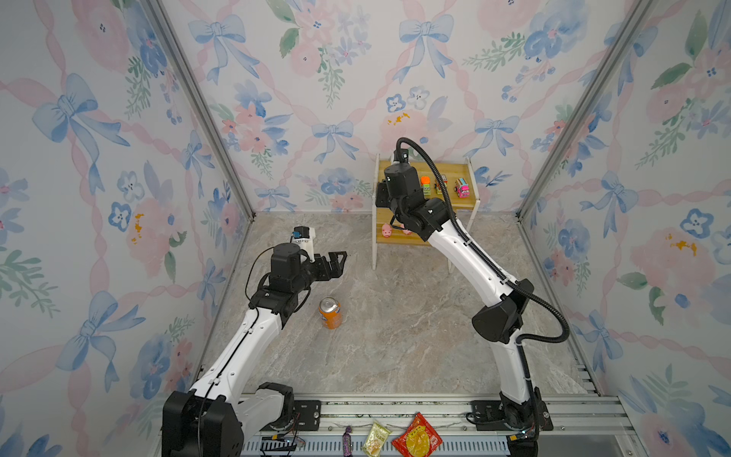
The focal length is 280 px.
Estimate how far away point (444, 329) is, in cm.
91.1
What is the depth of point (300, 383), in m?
0.810
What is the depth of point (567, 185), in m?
0.996
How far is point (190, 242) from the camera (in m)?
0.875
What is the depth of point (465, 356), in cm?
86.4
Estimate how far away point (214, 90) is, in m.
0.869
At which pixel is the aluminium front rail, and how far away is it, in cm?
(602, 417), 77.5 cm
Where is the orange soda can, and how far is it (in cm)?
(329, 309), 83.2 cm
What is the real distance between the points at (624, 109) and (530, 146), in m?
0.275
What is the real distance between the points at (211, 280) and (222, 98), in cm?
59.7
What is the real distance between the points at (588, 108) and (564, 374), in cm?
80.7
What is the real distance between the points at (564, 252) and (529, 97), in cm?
53.8
